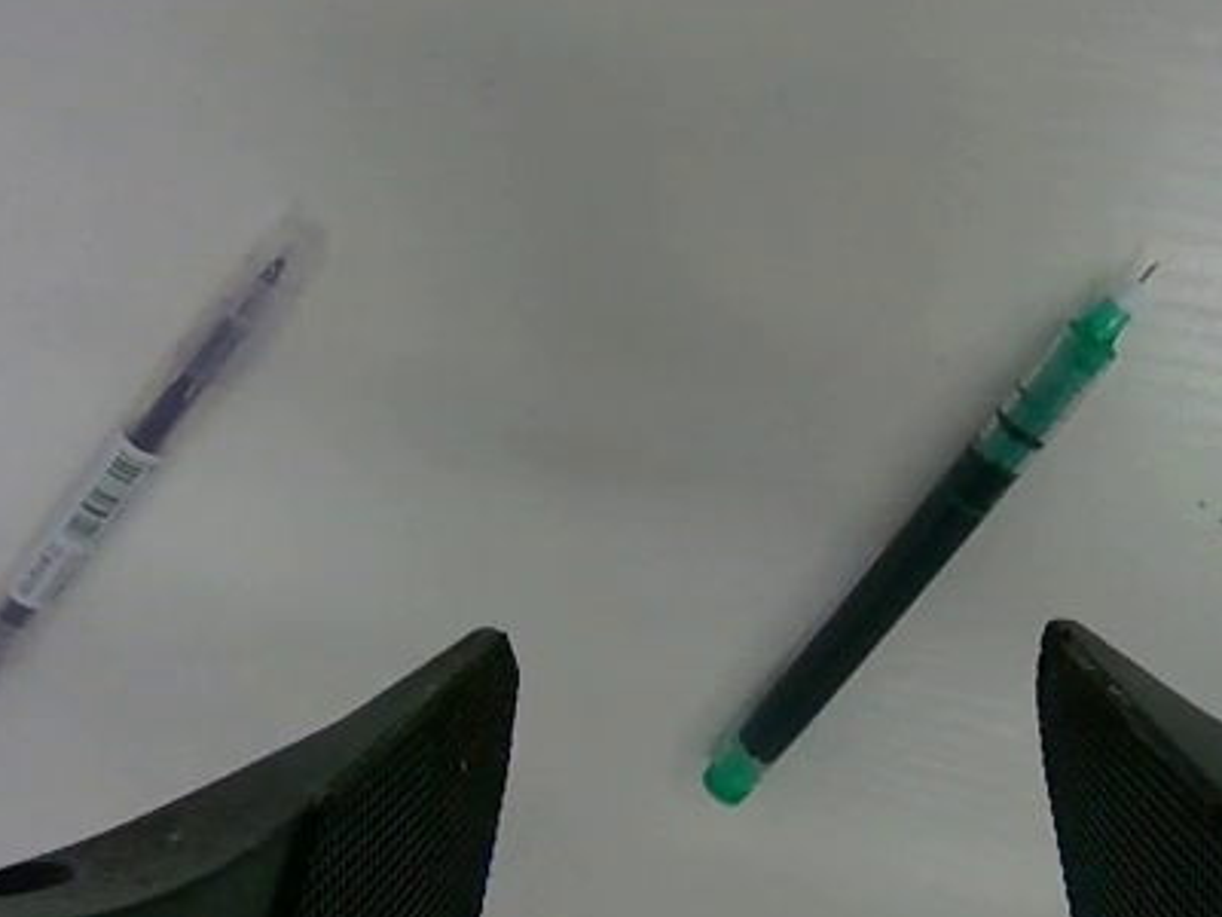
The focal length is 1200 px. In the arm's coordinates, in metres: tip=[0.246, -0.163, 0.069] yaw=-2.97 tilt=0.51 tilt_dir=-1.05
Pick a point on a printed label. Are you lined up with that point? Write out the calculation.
Printed label: pixel (123, 469)
Where the gripper would land: (836, 479)
Error right in the image ≈ -0.131 m
Error up in the image ≈ -0.004 m
Image right, in the arm's axes = (cos(yaw), sin(yaw)) = (cos(-2.97), sin(-2.97)) = (-0.985, -0.171)
Image up, in the arm's axes = (-sin(yaw), cos(yaw)) = (0.171, -0.985)
Move = error right · image right + error up · image up = -0.131 · (-0.985, -0.171) + (-0.004) · (0.171, -0.985) = (0.128, 0.026) m
Goal = tip + move = (0.246, -0.163) + (0.128, 0.026) = (0.374, -0.137) m
Distance to move = √(0.128² + 0.026²) = 0.131 m
Lined up (within 0.02 m)? 0.131 ≥ 0.02, so no
